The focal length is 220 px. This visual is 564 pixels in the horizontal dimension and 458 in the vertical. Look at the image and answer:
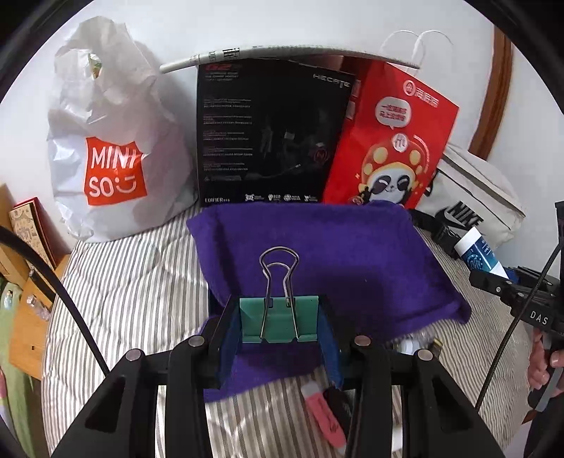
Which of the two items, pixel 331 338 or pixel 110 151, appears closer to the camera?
pixel 331 338

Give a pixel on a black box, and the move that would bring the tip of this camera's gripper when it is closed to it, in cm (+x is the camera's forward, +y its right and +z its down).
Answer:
(268, 141), offset (14.7, -1.4, -17.8)

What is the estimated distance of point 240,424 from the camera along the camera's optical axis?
14.3 cm

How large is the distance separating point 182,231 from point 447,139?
0.506 metres

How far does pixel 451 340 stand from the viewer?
217mm

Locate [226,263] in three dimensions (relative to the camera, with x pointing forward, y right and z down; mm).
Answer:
(250, -62, 22)

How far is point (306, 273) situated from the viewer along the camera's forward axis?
26.9 centimetres

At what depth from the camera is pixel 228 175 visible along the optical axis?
0.303m

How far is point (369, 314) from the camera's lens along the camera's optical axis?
238mm

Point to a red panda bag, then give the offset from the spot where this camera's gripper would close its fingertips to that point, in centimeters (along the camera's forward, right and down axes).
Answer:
[391,148], offset (16.5, 18.6, -19.3)

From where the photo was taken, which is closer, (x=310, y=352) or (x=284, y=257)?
(x=310, y=352)

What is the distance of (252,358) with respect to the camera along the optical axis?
17.9 centimetres

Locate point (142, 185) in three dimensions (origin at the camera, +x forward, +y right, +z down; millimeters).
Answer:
(208, -157, -68)

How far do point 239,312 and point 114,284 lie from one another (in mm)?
219

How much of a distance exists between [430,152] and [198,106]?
1.308 feet

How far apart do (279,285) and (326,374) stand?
0.378ft

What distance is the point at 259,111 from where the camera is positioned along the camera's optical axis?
243 millimetres

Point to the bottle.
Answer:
(479, 255)

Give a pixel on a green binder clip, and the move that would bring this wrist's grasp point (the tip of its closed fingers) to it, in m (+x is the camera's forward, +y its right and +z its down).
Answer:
[279,319], offset (-0.023, 0.001, 0.004)

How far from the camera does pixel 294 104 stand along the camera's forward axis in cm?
24.3

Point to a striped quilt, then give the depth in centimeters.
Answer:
(134, 282), 22.6 centimeters

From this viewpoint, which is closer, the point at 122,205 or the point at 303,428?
the point at 303,428

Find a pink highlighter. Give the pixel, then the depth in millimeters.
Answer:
[323, 412], 151 millimeters
